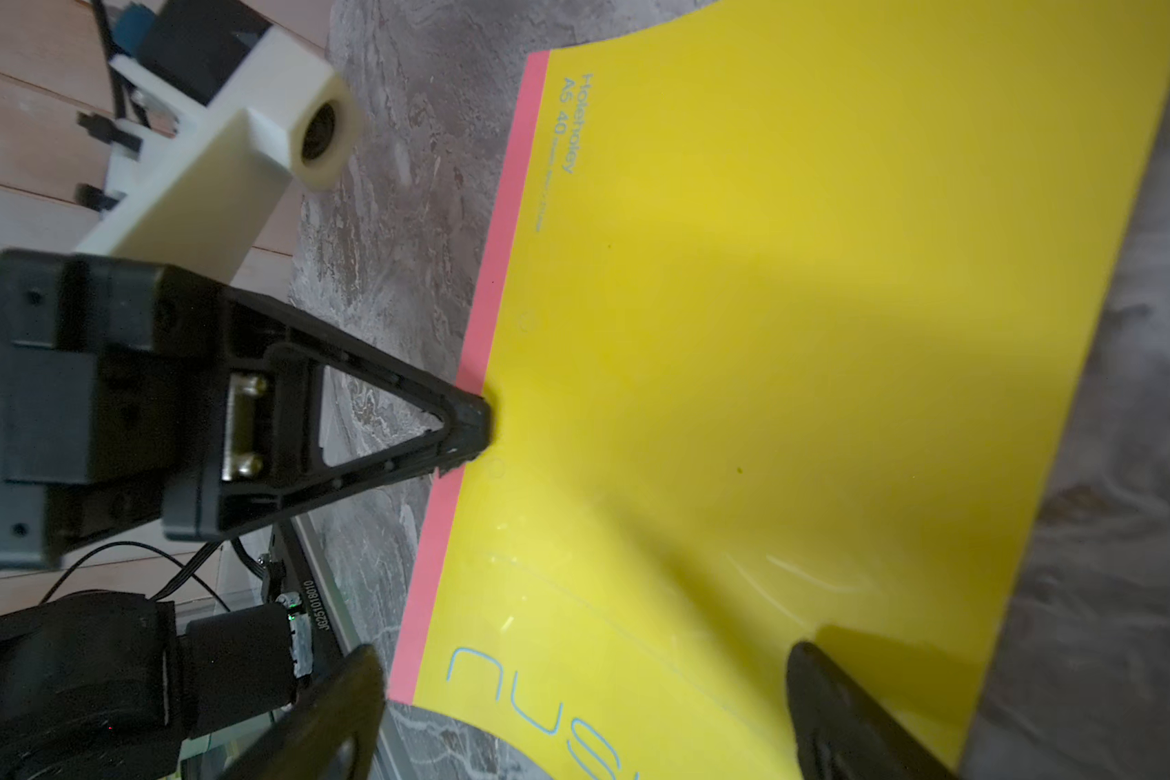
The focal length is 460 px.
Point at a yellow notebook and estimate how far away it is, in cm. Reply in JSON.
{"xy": [816, 199], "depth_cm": 9.9}
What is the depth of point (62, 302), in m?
0.09
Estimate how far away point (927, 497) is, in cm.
8.6
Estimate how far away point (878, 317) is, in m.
0.09
